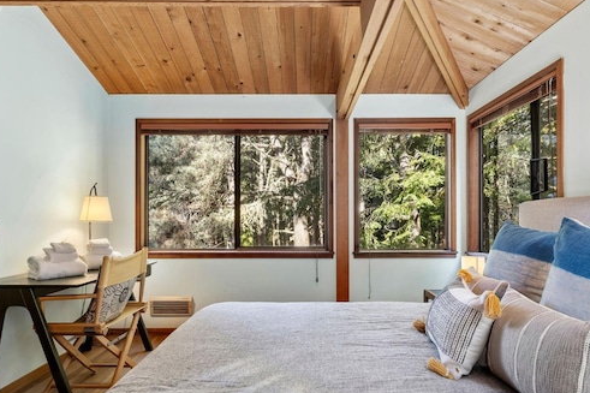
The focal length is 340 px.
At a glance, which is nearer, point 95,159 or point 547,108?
point 547,108

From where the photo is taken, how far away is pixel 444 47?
2.72m

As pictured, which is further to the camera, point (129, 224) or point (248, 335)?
point (129, 224)

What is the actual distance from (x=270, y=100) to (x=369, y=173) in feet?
3.94

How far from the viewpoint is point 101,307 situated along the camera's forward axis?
6.84ft

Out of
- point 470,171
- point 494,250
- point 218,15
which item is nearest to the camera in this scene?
point 494,250

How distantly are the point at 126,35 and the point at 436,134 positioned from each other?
285cm

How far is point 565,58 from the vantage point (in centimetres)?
192

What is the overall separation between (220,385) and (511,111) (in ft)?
8.84

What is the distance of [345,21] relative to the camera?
259cm

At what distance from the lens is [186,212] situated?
3.44 metres

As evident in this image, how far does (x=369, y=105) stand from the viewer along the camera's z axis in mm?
3332

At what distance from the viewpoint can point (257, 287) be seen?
10.7 ft

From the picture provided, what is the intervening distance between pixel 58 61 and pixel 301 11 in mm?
1946

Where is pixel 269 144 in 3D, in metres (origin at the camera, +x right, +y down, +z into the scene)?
(-0.24, -0.51, 3.43)

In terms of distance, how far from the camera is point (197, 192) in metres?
3.44

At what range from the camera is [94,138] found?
3273mm

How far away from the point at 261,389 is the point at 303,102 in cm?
281

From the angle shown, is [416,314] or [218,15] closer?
[416,314]

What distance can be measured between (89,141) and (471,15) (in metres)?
3.26

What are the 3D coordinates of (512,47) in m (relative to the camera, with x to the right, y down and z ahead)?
(1.54, -1.04, 2.38)

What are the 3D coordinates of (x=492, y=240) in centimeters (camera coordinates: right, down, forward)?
(170, 39, 285)

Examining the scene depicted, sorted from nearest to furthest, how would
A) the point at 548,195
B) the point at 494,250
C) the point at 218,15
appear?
the point at 494,250 → the point at 548,195 → the point at 218,15
